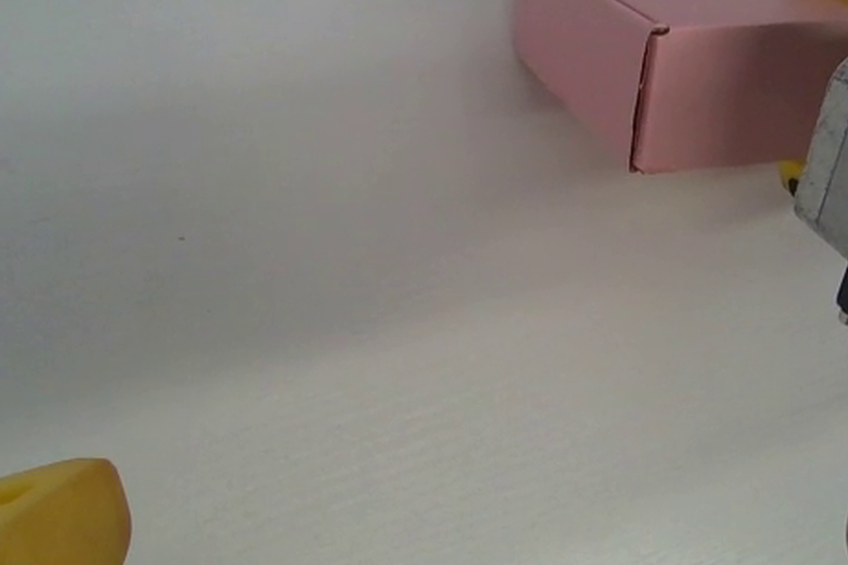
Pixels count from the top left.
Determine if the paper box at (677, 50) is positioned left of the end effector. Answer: No.
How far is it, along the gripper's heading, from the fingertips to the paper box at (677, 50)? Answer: Along the tool axis, the paper box at (677, 50) sits beyond the tool tip by 11.1 centimeters.
